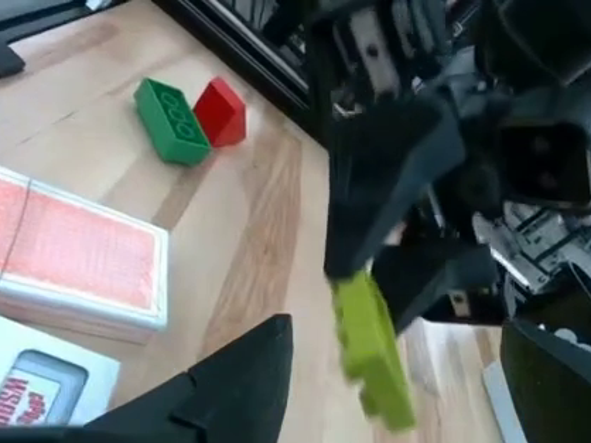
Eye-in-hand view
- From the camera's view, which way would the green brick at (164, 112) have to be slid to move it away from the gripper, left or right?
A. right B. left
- B.
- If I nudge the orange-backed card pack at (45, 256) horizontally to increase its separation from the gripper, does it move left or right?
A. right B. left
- B.
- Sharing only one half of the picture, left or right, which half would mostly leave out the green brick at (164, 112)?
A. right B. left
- A.
